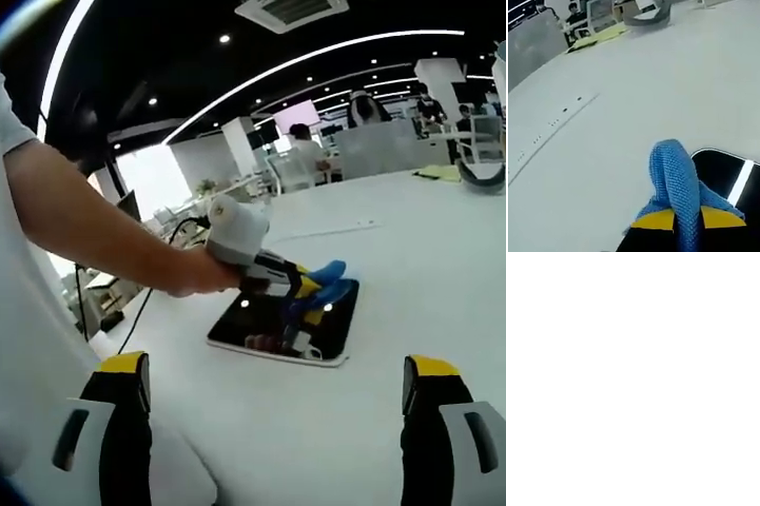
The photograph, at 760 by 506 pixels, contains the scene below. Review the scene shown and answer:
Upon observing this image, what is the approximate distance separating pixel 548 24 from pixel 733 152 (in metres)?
1.020

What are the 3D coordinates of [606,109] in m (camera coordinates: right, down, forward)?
(-0.042, -0.024, 0.273)

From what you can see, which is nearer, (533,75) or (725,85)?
(725,85)

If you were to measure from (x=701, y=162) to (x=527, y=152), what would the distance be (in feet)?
0.882

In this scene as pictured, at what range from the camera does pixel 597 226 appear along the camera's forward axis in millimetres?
145

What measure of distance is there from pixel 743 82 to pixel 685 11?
0.729 metres

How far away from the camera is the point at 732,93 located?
0.684 feet

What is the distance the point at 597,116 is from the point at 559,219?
152mm

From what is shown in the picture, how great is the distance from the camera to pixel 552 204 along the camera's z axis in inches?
7.00

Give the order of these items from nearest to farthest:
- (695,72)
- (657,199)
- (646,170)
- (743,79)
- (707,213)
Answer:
(707,213) → (657,199) → (646,170) → (743,79) → (695,72)

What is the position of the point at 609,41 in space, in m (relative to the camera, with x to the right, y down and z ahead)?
(-0.103, -0.303, 0.621)

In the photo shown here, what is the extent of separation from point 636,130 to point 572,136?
0.321 ft

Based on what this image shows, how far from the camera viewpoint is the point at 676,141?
0.138m

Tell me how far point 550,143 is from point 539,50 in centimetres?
77.9

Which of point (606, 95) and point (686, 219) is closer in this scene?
point (686, 219)

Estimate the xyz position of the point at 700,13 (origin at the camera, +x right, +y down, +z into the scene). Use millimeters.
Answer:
(254, -491, 651)

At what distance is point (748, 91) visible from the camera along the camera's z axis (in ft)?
0.660

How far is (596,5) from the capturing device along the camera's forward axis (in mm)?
2002

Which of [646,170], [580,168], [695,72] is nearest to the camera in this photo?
[646,170]

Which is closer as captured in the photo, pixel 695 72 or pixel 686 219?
pixel 686 219

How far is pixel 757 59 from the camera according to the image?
25.4 cm

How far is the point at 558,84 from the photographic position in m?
0.442

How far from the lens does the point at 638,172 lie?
0.172m
